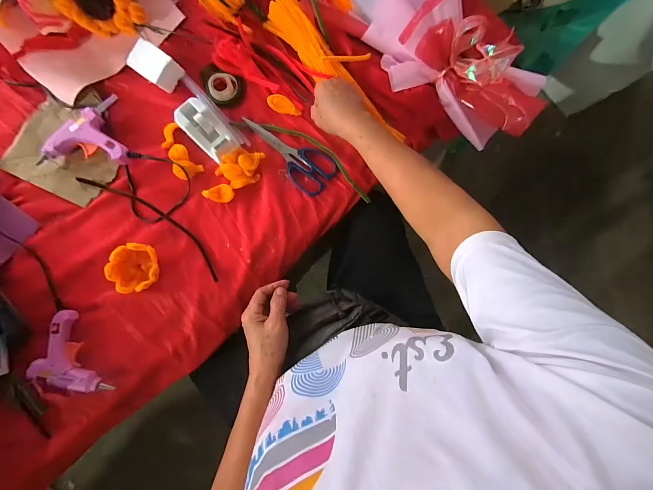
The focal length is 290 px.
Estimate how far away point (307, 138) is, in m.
0.48
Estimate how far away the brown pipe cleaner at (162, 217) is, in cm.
46.8
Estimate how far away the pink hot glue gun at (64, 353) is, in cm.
43.6
